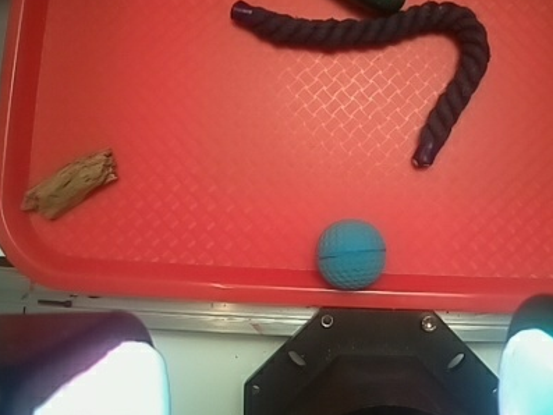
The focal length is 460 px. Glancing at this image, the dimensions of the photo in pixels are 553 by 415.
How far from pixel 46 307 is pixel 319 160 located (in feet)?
0.666

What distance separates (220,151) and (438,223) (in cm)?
14.6

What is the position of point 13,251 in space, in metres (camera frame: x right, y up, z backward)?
(-0.167, -0.028, -0.301)

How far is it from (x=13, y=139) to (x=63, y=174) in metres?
0.041

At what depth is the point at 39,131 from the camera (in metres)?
0.314

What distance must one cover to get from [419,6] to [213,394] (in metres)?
0.277

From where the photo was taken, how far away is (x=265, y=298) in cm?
28.4

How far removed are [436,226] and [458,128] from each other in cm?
6.4

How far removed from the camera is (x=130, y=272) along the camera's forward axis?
29.7 cm

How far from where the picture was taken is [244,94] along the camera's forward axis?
0.976 feet

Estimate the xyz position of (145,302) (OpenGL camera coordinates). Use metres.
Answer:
(-0.083, -0.061, -0.303)

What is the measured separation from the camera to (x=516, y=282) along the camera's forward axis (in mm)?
276

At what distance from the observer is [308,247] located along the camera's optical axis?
292 mm

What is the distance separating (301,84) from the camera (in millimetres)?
293

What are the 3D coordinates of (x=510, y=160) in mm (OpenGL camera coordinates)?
(148, 29, -278)

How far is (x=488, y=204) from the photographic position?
280mm

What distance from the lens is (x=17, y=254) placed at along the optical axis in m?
0.300

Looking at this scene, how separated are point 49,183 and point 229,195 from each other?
11.7 cm
